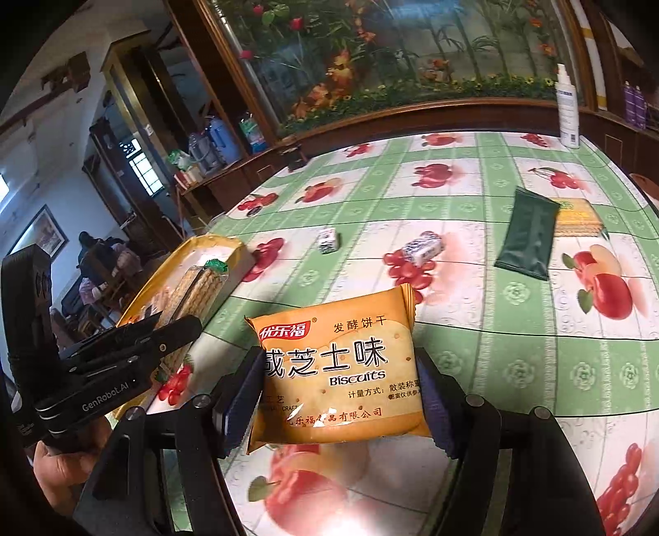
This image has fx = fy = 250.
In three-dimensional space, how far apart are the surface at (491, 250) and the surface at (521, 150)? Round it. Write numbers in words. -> Thirty centimetres
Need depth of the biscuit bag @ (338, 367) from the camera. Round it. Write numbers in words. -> Ten centimetres
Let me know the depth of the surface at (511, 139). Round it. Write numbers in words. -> Thirty-five centimetres
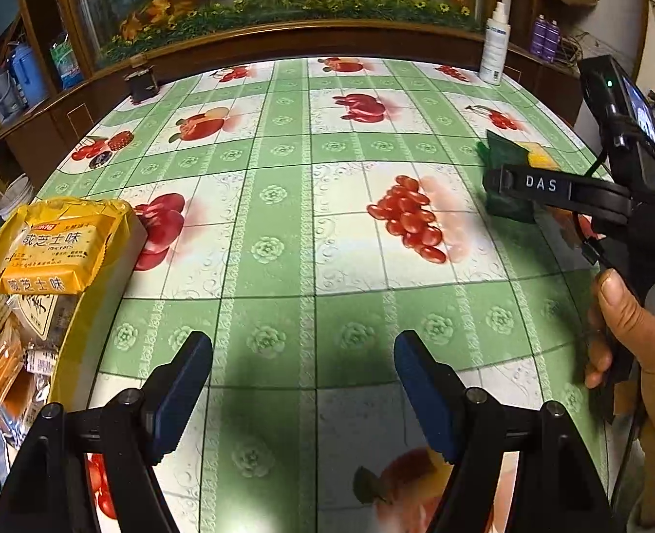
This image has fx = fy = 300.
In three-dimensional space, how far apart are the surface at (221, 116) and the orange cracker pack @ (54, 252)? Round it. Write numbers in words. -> Twenty-seven centimetres
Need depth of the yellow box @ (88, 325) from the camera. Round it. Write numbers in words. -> Fourteen centimetres
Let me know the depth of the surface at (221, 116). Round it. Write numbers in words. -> Thirty-three centimetres
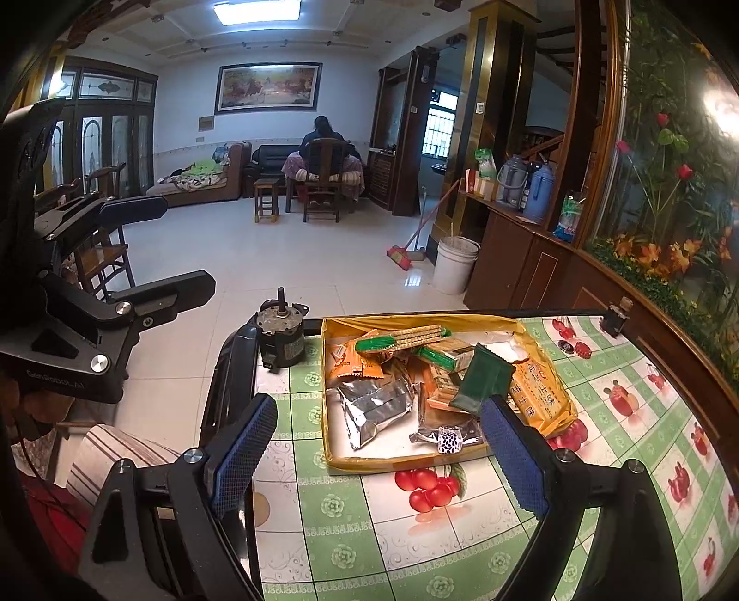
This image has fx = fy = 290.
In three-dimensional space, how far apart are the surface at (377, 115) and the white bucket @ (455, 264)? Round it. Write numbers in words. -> Three hundred seventy-four centimetres
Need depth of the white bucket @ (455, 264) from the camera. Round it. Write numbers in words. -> One hundred ninety-four centimetres
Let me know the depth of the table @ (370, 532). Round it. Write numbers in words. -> Nineteen centimetres
